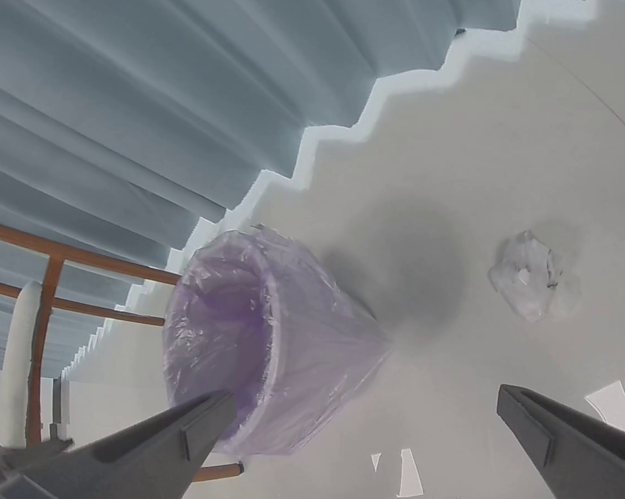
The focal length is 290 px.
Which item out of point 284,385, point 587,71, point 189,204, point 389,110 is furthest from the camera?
point 189,204

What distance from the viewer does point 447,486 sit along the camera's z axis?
286 millimetres

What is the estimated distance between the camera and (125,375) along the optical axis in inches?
41.85

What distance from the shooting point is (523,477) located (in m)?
0.230

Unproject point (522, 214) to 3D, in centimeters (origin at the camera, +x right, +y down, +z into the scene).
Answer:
(29.6, -5.2, 33.6)

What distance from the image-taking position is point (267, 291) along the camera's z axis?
0.256m

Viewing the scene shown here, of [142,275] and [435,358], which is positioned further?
[142,275]

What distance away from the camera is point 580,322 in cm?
24.9

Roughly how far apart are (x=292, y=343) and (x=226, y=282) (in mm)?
166

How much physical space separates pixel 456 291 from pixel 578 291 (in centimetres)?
16.9

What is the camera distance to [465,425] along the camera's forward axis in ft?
0.997

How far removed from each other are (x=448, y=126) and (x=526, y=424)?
1.712ft

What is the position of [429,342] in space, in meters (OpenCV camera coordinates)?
(0.164, 0.134, 0.373)

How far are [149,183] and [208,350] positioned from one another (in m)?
0.458

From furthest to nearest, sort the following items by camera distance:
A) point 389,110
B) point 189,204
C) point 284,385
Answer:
1. point 189,204
2. point 389,110
3. point 284,385

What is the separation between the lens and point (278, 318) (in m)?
0.240

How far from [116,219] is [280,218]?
463 millimetres

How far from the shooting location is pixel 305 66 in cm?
46.2

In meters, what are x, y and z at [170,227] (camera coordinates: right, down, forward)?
(-0.419, -0.064, 0.820)

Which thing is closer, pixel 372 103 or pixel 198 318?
pixel 198 318

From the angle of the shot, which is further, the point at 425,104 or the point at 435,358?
the point at 425,104

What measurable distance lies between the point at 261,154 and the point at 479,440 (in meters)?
0.628

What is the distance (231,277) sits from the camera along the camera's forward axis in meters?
0.361
